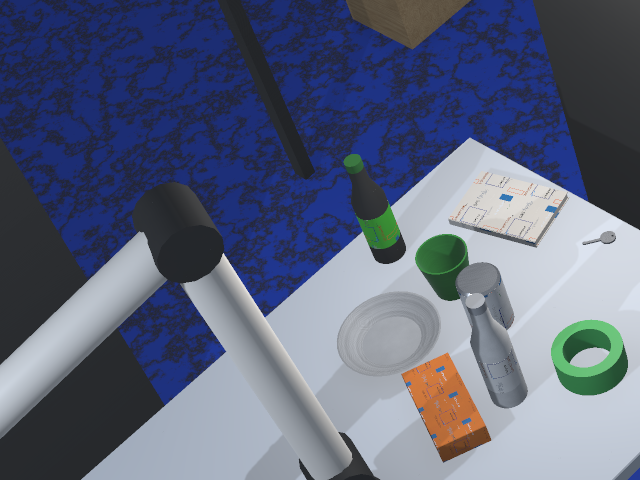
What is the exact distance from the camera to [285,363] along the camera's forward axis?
7.528 ft

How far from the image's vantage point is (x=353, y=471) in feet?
8.072

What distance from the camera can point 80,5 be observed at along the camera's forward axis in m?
5.138

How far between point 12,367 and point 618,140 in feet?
4.770

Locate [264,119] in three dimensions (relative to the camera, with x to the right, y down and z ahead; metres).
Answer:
(-0.149, -0.323, 4.513)

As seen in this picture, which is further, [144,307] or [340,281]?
[144,307]

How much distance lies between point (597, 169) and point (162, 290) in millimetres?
1317

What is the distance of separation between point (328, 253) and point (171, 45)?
106.5 centimetres

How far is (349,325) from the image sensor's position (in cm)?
283.9

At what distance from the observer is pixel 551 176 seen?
159.30 inches

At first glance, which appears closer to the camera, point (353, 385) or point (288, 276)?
point (353, 385)

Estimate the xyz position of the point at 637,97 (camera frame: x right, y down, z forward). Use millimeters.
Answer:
(566, -254, 3000)

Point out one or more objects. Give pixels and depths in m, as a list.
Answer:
- cup (443, 263): 2.856 m
- box (446, 407): 2.633 m

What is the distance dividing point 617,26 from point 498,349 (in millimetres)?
678

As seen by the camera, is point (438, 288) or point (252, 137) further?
point (252, 137)

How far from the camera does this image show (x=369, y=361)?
9.156 ft

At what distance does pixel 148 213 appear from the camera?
2093mm

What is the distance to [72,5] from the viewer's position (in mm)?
5151
